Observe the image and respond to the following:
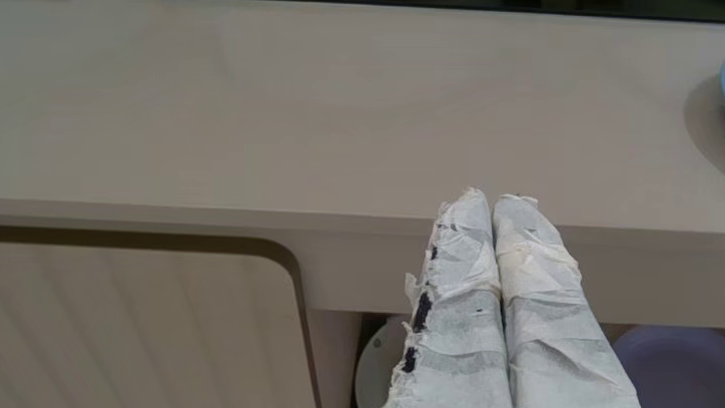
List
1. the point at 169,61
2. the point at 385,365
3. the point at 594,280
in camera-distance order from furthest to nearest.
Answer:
the point at 385,365 > the point at 169,61 > the point at 594,280

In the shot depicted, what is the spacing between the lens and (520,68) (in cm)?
48.6

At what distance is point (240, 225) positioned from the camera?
15.21 inches

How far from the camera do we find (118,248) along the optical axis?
0.398m

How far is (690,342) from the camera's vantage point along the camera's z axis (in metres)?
0.748

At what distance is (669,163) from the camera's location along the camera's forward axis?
1.306 feet

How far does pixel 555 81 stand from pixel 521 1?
128 millimetres

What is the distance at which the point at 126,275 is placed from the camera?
411mm

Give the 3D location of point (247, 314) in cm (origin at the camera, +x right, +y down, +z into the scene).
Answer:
(-7.2, 7.1, 42.3)

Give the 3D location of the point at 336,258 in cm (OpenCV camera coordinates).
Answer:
(-1.5, 3.3, 39.8)

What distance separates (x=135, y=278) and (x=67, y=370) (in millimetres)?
120

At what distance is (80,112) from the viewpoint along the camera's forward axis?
0.459 m

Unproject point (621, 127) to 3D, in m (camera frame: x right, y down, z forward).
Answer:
(0.175, -0.052, 0.429)

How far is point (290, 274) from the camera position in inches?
15.68

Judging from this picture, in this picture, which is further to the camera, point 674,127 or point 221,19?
point 221,19

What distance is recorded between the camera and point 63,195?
396 millimetres

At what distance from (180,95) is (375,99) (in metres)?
0.133

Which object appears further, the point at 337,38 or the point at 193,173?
the point at 337,38

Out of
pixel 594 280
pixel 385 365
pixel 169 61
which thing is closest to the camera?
pixel 594 280

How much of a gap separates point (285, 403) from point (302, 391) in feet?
0.069

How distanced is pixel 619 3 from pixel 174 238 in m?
0.422

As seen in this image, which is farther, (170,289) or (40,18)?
(40,18)

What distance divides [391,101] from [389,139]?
0.044 metres
